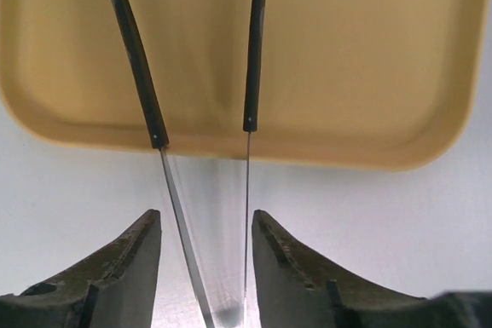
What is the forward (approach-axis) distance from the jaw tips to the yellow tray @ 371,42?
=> 80mm.
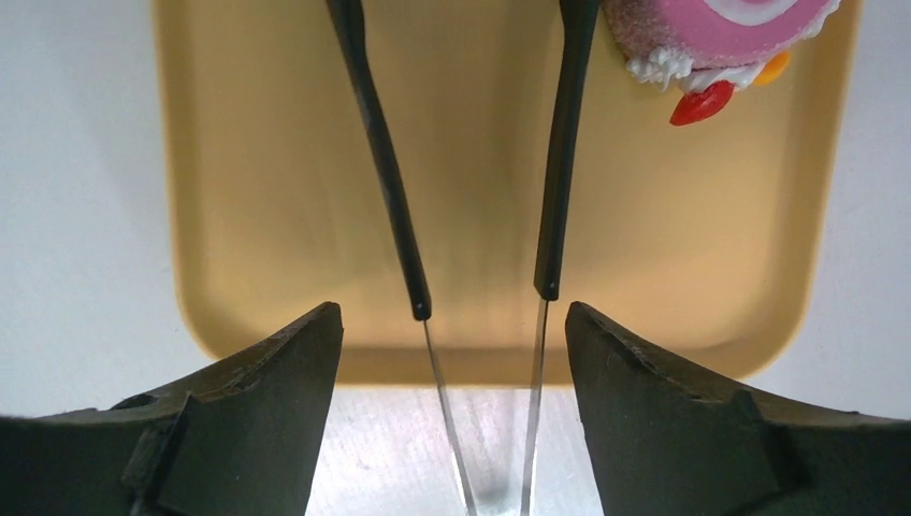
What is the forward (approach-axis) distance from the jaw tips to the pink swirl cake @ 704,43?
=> 44mm.
